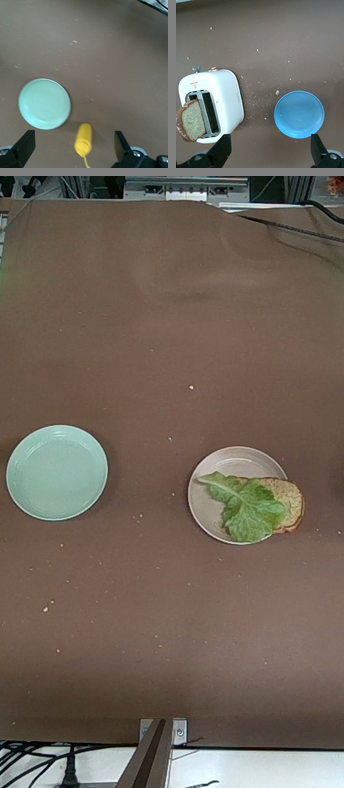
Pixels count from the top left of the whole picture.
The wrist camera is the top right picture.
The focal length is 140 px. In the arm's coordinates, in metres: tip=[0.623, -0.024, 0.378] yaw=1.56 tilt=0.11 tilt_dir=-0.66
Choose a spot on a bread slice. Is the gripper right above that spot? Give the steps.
Bread slice: at (190, 120)
Spot straight below the gripper: (283, 84)
Error right in the picture: about -0.247 m
Error up in the picture: about -0.064 m
Picture right, in the arm's axes = (cos(yaw), sin(yaw)) = (cos(1.56), sin(1.56)) = (0.011, 1.000)
Picture up, in the arm's axes = (-sin(yaw), cos(yaw)) = (-1.000, 0.011)
Move = error right * picture right + error up * picture up = -0.247 * (0.011, 1.000) + (-0.064) * (-1.000, 0.011) = (0.061, -0.248) m
New position = tip + move = (0.623, -0.024) + (0.061, -0.248) = (0.684, -0.272) m
Distance to move = sqrt(0.061^2 + (-0.248)^2) = 0.255 m
Lined up (within 0.02 m)? 0.255 >= 0.02, so no
